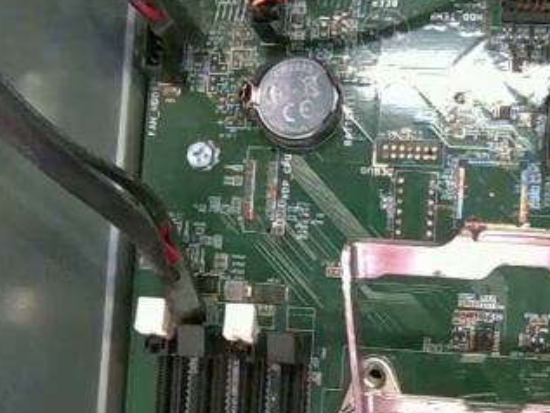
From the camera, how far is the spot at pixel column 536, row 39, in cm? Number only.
16.3
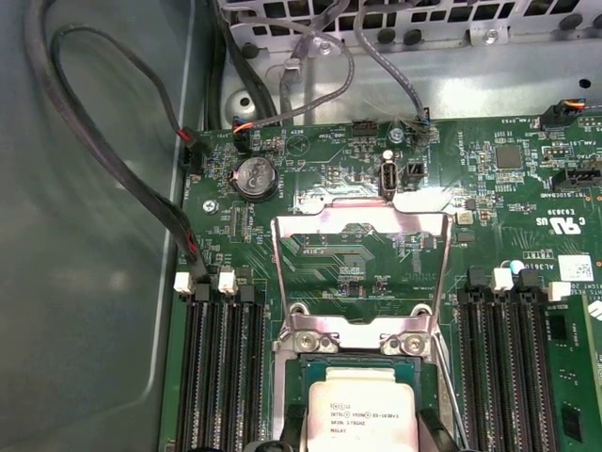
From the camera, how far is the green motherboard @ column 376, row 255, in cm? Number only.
17.4
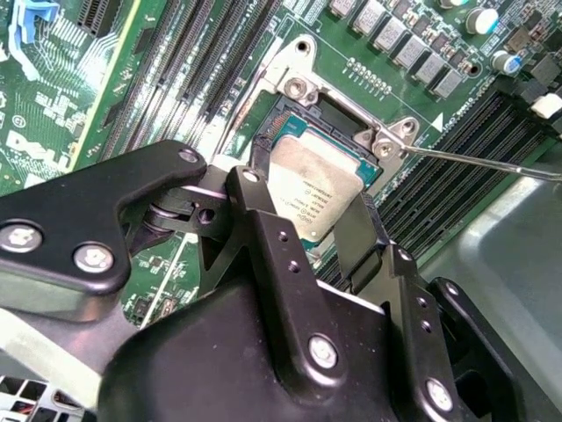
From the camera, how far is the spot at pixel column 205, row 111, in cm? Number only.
14.0
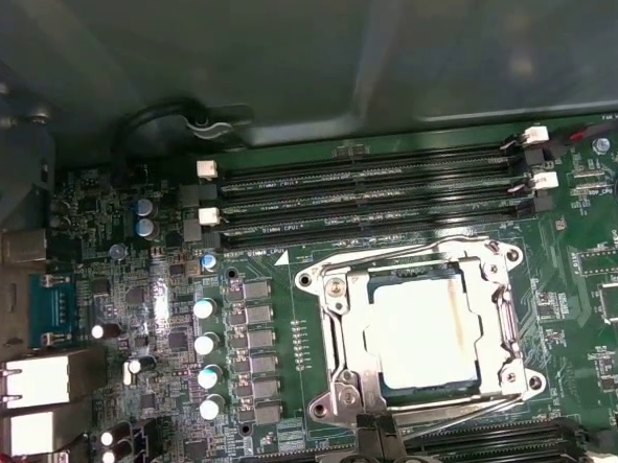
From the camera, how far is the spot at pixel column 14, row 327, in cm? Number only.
16.0
